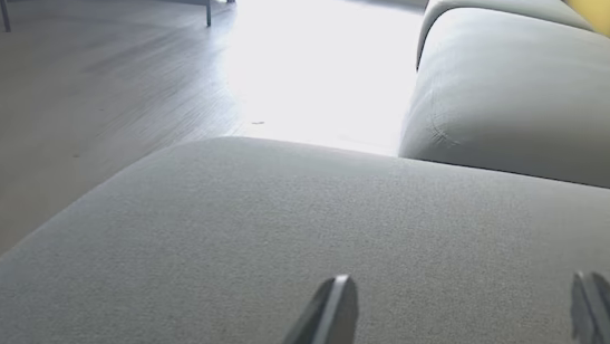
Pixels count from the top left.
depth of the spot at (352, 263)
Options: 346 millimeters | 197 millimeters | 607 millimeters
Answer: 346 millimeters
Roughly how far is the spot at (580, 70) from the spot at (352, 263) in the actual scene?
Options: 768 millimeters | 389 millimeters | 1517 millimeters | 2997 millimeters
Answer: 768 millimeters
How far is the spot at (391, 47) away from the spot at (328, 187)?
Options: 2017 millimeters | 7043 millimeters | 3769 millimeters
Answer: 2017 millimeters
When you look at this photo, can you tell me which of the two, the spot at (391, 47) or the spot at (309, 232), is positioned farther away from the camera that took it?
Options: the spot at (391, 47) | the spot at (309, 232)
Answer: the spot at (391, 47)
Which one's nearer, the spot at (580, 70) or the spot at (328, 187)?
Options: the spot at (580, 70) | the spot at (328, 187)
Answer: the spot at (328, 187)
Is the spot at (271, 44) at less than 3000 millimeters from the camera?
Options: Yes | No
Answer: Yes
what is distance of the spot at (100, 165) to the camera
Options: 365 millimeters | 1319 millimeters | 694 millimeters | 2506 millimeters
Answer: 1319 millimeters
